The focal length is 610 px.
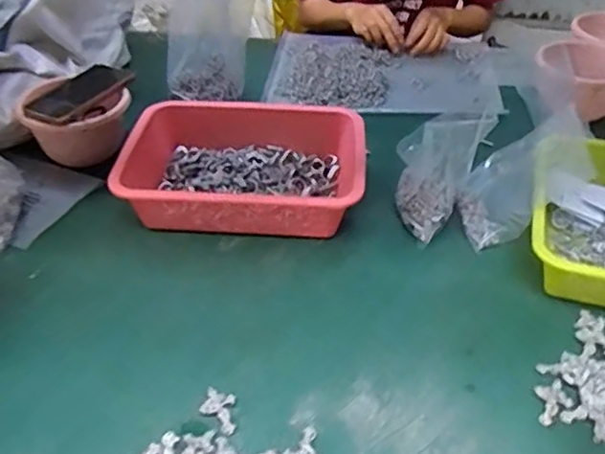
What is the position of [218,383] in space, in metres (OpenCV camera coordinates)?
(-0.081, 0.152, 0.596)

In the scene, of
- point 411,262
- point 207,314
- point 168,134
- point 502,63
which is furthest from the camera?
point 502,63

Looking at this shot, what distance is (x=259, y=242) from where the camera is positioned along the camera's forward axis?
76.0 cm

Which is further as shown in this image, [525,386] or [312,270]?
[312,270]

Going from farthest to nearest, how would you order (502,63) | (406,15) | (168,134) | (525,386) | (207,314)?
(406,15) → (502,63) → (168,134) → (207,314) → (525,386)

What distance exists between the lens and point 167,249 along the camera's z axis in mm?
747

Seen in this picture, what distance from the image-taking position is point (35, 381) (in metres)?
0.604

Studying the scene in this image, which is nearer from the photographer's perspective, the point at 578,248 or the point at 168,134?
the point at 578,248

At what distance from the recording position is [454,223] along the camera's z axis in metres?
0.771

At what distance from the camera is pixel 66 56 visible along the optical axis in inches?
39.14

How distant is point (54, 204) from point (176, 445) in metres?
0.420

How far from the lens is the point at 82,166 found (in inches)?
34.37

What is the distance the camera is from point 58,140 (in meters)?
0.826

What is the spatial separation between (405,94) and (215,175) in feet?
1.273

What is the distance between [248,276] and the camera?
0.709 metres

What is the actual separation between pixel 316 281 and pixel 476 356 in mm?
194

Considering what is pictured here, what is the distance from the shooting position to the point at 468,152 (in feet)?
2.344

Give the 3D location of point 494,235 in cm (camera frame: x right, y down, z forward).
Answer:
(23.8, 1.0, 76.0)

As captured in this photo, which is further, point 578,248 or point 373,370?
point 578,248

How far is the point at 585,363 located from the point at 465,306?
131 mm

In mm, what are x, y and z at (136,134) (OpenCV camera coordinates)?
(-220, -122, 812)

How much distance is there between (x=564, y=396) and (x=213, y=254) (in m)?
0.408

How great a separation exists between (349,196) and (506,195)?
224 mm
